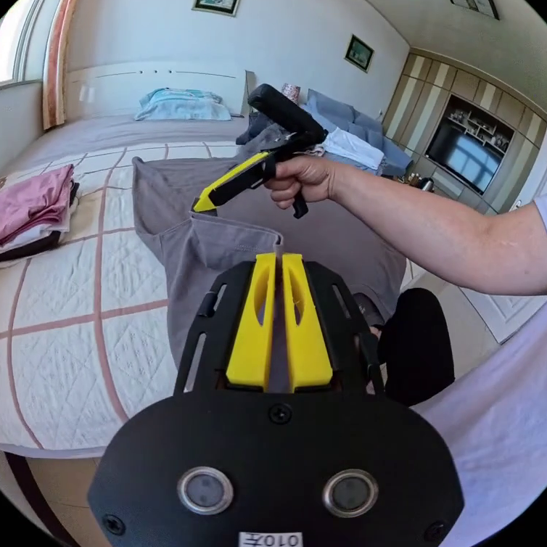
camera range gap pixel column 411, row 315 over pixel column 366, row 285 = 0.075 m
